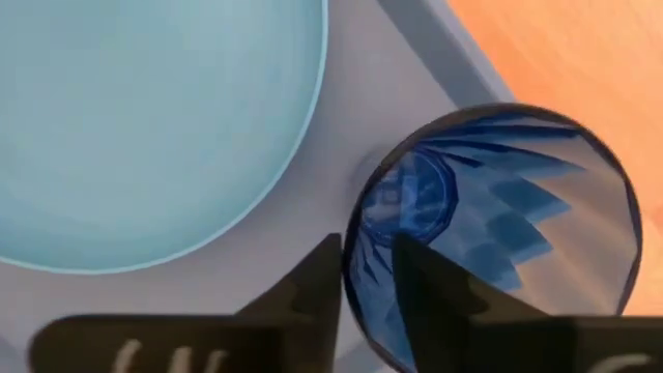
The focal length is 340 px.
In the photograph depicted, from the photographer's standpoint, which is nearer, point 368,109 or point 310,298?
point 310,298

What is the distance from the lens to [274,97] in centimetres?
18.4

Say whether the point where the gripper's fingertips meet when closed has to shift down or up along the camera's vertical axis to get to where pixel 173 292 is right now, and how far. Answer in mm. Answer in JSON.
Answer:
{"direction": "down", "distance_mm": 46}

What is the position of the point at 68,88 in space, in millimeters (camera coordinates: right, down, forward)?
(-146, -55, 184)

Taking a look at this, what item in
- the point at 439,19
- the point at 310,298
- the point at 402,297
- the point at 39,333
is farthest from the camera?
the point at 439,19

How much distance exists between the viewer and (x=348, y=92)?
0.19 metres

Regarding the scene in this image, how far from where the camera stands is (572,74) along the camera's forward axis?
202mm

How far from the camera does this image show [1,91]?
0.601ft

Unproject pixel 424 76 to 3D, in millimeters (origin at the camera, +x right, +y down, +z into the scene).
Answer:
(52, -64, 193)

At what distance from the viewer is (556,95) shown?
0.669 feet

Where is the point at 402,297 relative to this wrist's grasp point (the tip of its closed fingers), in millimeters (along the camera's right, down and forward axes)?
(9, 12, -17)

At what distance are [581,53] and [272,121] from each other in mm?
189

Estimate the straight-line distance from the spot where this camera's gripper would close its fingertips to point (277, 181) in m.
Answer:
0.10

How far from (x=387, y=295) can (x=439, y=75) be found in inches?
5.41

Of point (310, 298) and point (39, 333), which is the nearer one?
point (39, 333)

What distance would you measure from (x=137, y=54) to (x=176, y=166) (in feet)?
0.21

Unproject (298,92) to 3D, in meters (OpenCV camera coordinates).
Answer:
(-0.019, -0.052, 0.182)

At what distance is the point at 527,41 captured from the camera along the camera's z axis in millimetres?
197

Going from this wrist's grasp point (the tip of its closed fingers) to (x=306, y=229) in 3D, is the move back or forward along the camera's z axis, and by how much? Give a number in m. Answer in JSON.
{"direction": "forward", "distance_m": 0.096}

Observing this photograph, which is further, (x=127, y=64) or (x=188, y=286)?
(x=188, y=286)

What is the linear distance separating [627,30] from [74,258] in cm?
35.8

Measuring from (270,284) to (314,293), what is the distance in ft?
0.51

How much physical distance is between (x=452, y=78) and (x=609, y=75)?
10.2 cm

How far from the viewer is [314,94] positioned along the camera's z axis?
17.7cm

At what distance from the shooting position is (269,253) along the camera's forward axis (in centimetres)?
20.7

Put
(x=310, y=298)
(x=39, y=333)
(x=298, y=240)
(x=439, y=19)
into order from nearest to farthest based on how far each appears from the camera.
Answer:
(x=39, y=333)
(x=310, y=298)
(x=439, y=19)
(x=298, y=240)

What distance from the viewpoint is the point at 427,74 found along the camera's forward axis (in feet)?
0.63
